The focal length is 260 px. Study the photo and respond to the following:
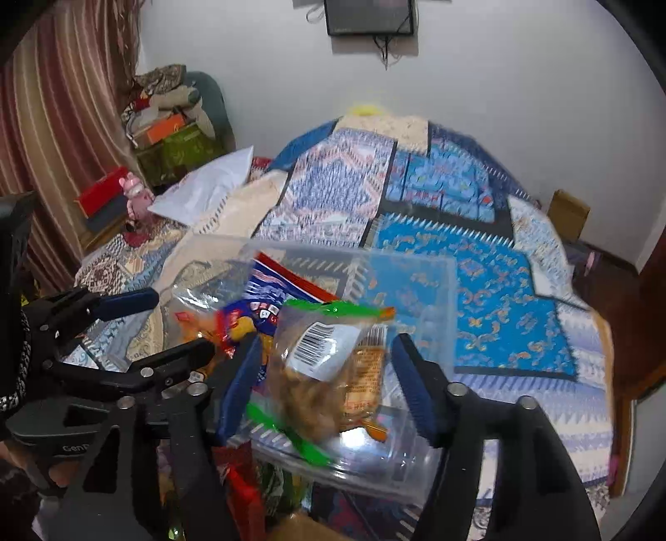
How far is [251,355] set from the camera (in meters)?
0.094

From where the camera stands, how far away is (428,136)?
1.476 ft

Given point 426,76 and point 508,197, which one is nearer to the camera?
point 508,197

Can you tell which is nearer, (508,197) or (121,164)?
(508,197)

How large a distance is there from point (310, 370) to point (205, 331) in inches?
4.66

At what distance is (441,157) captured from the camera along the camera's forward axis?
41.9 cm

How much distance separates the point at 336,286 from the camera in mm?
267

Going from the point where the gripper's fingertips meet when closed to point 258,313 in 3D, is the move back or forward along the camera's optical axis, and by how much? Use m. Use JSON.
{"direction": "forward", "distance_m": 0.063}

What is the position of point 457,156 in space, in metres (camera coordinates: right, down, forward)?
(0.259, -0.236, 0.419)

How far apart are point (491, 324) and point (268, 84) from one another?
1.541 m

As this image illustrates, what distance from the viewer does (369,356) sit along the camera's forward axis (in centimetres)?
18.3

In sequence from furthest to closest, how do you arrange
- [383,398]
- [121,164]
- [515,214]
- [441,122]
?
[121,164]
[441,122]
[515,214]
[383,398]

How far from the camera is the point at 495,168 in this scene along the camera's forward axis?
442 millimetres

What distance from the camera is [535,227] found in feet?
1.098

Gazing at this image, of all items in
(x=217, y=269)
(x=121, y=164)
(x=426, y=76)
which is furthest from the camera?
(x=121, y=164)

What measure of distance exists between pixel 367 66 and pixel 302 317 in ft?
4.270

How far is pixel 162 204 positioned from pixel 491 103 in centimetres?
149.4

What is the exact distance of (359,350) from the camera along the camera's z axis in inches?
7.33

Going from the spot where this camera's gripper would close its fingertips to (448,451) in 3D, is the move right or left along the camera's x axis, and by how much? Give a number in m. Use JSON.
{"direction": "right", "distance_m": 0.031}

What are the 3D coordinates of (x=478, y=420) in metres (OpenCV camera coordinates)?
(0.045, 0.042, 0.057)

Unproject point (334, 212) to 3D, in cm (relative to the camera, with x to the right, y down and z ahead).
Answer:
(1.2, -9.1, 36.2)

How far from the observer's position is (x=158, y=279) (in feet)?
1.174

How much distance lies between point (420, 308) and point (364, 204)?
0.228 metres

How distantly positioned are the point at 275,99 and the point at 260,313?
1.470 meters

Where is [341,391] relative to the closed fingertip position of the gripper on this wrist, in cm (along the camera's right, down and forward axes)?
(0.9, 3.5, 2.1)

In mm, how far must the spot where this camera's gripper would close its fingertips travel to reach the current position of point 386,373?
97

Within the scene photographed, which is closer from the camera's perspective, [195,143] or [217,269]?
[217,269]
